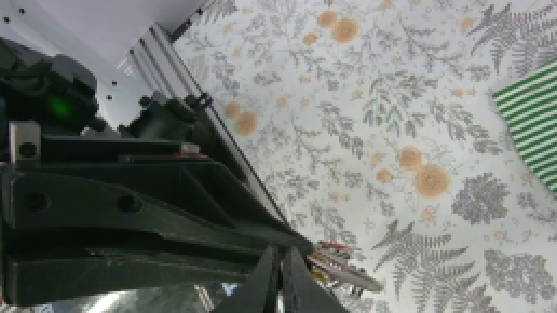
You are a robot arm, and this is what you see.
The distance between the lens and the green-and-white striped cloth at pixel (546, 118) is 40.2 cm.
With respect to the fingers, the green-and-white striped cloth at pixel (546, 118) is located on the right.
